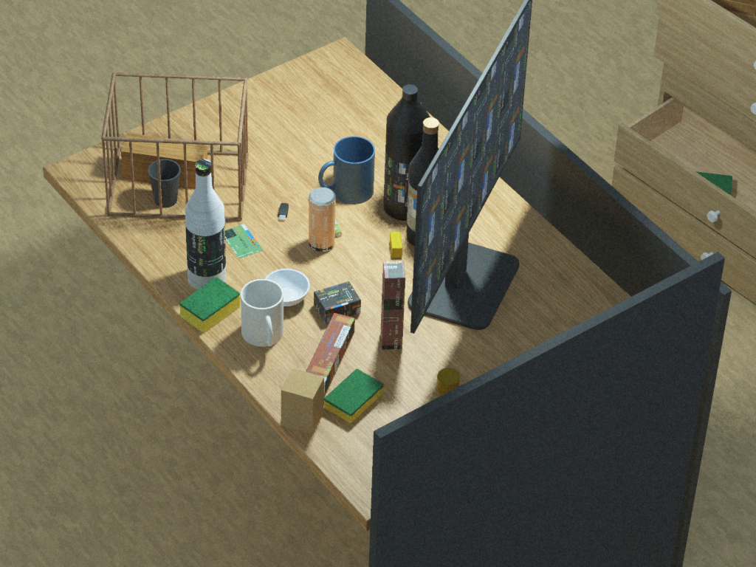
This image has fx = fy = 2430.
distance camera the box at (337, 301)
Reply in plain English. Seen from the camera, the box at (337, 301) lies at a depth of 4.71 m.
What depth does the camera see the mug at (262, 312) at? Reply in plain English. In this image, the depth of the mug at (262, 312) is roughly 4.61 m.
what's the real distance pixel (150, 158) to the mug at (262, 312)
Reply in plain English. Going straight from pixel (150, 158) to the mug at (262, 312) covers 0.52 m.
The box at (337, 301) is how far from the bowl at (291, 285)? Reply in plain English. In the real scene, the bowl at (291, 285) and the box at (337, 301) are separated by 0.12 m, point to point.
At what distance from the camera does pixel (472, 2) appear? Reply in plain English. The depth of pixel (472, 2) is 6.62 m.
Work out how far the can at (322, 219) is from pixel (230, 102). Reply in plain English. Going straight from the can at (322, 219) to pixel (230, 102) covers 0.51 m.
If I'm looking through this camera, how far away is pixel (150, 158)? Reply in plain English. From where the picture was taken, pixel (150, 158) is about 4.95 m away.
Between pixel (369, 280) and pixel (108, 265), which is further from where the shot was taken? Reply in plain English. Comparing how far pixel (108, 265) and pixel (369, 280) are from the camera, the farther is pixel (108, 265).
